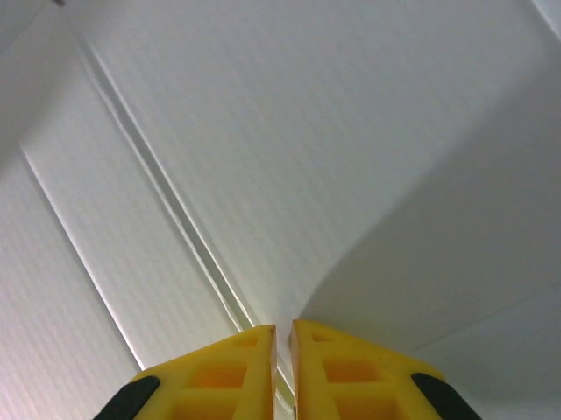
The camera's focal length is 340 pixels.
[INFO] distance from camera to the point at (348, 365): 71 millimeters
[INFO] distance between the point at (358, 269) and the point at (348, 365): 27 millimeters
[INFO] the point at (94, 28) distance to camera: 106 millimeters
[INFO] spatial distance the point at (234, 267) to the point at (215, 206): 19 millimeters
